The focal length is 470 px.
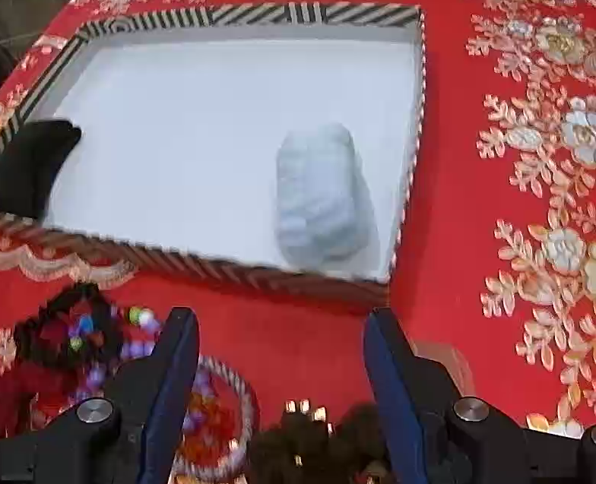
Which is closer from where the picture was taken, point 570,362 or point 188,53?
point 570,362

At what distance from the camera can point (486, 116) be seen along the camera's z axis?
301 mm

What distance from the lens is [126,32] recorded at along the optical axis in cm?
39.9

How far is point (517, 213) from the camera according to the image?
260 millimetres

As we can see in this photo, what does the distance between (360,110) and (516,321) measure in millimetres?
176

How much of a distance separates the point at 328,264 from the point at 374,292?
40mm

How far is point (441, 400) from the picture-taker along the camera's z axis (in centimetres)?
8.4

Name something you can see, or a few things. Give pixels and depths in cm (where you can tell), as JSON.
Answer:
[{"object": "pale-blue fluffy scrunchie", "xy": [318, 190], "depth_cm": 23.7}, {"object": "dark-brown frilly hair tie", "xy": [322, 460]}]

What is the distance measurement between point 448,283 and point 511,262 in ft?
0.129

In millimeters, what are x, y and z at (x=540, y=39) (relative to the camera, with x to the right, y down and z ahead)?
(208, -165, 332)

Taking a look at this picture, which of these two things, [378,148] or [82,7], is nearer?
[378,148]

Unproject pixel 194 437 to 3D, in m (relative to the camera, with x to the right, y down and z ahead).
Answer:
(-0.051, 0.101, 0.221)

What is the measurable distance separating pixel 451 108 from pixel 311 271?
0.567 ft

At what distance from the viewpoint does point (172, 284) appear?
0.898 ft

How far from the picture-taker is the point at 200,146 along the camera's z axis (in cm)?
32.5

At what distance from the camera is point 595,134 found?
276 mm

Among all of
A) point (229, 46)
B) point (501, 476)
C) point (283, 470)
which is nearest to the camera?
point (501, 476)

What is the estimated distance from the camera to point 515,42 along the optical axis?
33.5cm
